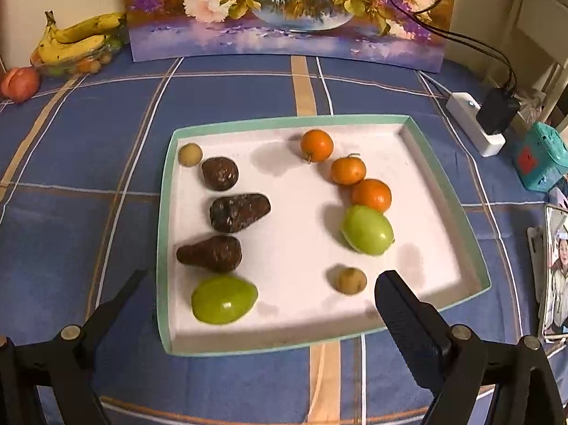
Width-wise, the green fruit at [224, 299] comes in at 5.1 cm.
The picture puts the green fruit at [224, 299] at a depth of 19.9 cm.
